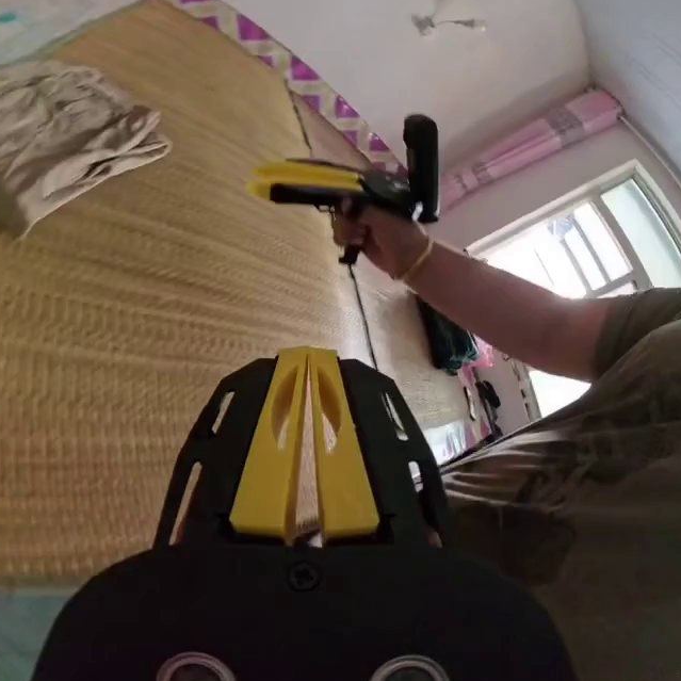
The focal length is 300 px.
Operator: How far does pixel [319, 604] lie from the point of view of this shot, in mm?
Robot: About 41 millimetres from the camera.
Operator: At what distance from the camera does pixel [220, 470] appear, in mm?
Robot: Looks like 69 millimetres.
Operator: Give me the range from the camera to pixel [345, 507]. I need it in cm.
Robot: Maybe 6.5 centimetres.
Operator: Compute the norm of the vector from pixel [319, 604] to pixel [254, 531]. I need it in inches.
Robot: They're about 0.9 inches apart.
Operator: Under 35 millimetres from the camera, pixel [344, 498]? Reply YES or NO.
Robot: NO
